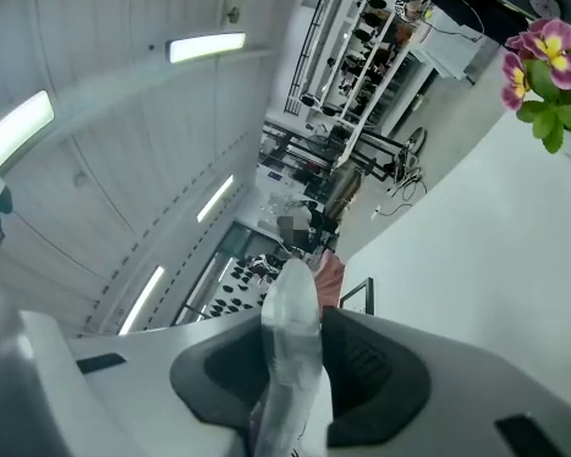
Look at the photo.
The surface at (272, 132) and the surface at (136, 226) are 3.23 m apart.
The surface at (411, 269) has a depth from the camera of 0.33 m.
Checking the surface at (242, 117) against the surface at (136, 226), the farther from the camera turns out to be the surface at (242, 117).
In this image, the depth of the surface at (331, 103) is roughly 2.77 m.
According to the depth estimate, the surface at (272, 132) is 3.89 m from the camera.
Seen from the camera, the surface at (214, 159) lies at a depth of 3.30 m.
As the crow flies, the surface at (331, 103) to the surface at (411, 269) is 3.39 m.
